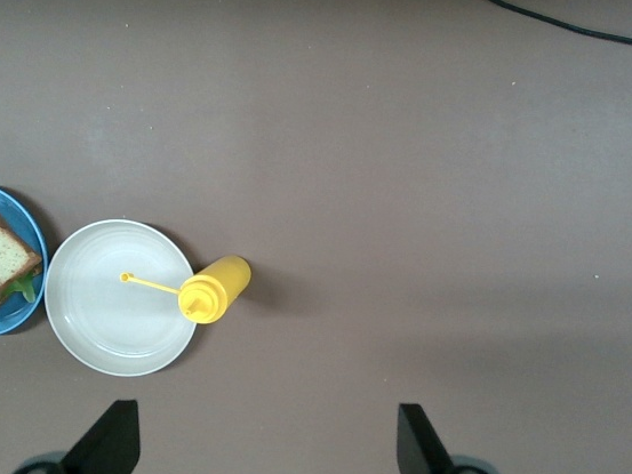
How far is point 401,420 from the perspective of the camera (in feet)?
0.46

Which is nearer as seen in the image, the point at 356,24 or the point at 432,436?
the point at 432,436

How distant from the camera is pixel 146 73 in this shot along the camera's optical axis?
0.53 meters

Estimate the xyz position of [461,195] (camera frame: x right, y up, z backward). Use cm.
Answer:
(17.1, 4.8, -52.9)

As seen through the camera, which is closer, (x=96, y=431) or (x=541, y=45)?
(x=96, y=431)

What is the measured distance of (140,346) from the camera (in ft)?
1.83

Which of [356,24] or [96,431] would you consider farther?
[356,24]

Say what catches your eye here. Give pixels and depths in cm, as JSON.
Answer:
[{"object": "blue plate", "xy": [1, 323], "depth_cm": 55.2}]

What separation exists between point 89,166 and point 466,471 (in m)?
0.56

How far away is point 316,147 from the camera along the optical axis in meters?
0.53

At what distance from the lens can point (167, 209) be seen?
0.55 m

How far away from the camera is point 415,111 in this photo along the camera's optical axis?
0.52 metres

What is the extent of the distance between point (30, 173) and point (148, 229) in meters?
0.17

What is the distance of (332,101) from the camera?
52.3 cm

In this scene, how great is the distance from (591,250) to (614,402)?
19.4 cm

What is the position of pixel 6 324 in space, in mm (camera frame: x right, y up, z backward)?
(-400, -114, -549)

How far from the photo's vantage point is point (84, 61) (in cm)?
53.0

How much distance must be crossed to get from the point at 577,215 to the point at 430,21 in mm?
282
